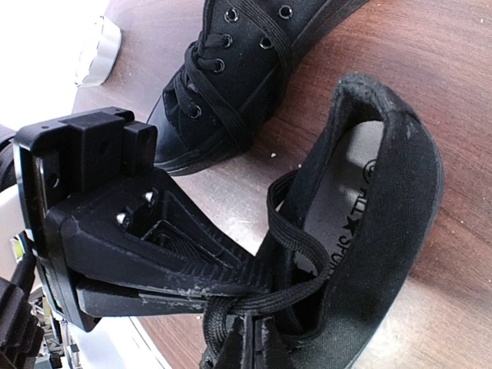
Q1. What's the camera depth reading for the shoe located at 227,88? [cm] Leave out the unit.
A1. 14.9

Q2. If the jaws kept going straight ahead, would they pass within 3.3 cm of the shoe located at 227,88? Answer yes or no.
A2. no

